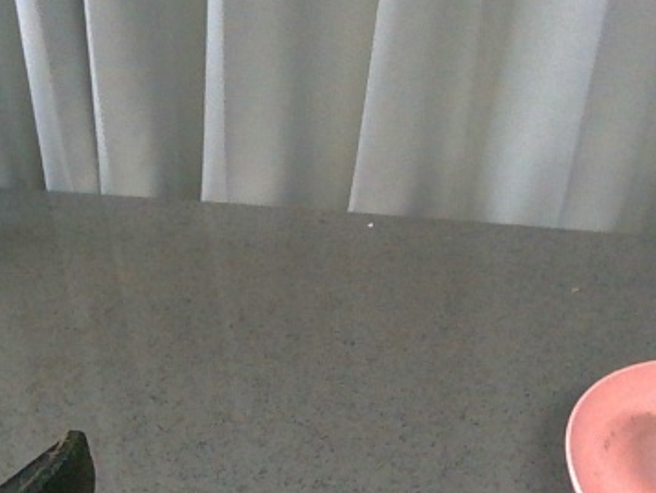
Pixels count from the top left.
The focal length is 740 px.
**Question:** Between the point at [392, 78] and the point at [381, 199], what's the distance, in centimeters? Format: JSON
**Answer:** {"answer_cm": 12.8}

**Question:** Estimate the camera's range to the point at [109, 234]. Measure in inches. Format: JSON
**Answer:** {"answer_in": 28.2}

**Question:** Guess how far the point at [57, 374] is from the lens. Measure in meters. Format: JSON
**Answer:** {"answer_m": 0.510}

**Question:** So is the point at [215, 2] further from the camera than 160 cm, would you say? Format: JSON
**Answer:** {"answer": false}

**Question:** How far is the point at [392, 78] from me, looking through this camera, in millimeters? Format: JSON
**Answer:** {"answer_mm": 670}

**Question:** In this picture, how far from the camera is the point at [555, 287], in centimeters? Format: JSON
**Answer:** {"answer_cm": 62.8}

